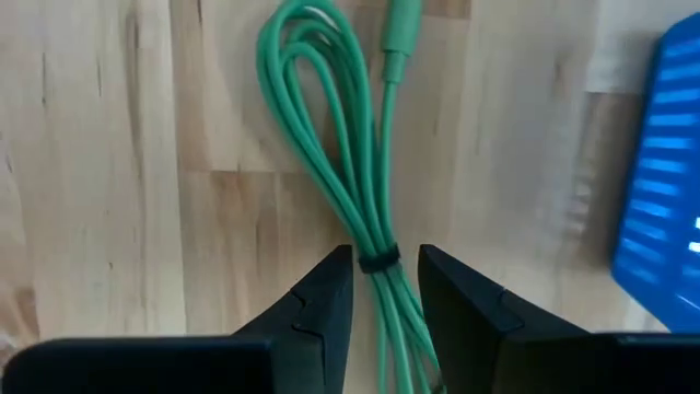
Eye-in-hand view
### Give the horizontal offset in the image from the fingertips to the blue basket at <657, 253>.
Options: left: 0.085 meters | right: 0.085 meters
right: 0.085 meters

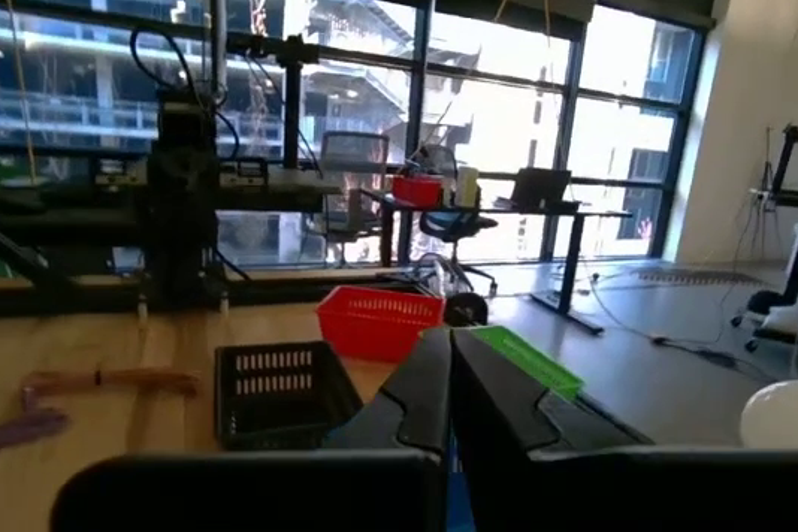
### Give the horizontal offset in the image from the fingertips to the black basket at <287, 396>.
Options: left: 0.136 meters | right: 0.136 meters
left: 0.136 meters

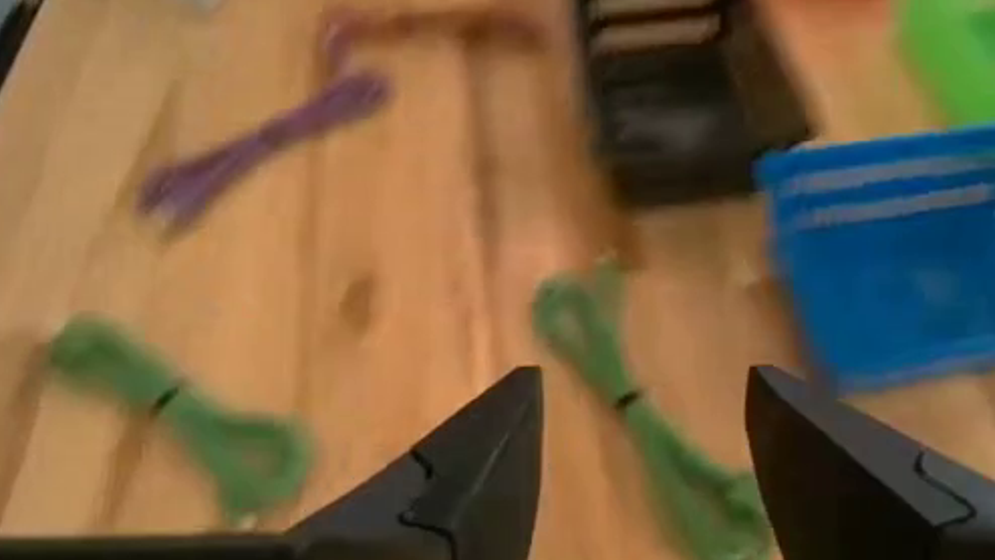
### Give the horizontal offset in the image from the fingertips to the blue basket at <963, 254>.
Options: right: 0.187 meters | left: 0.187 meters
right: 0.187 meters

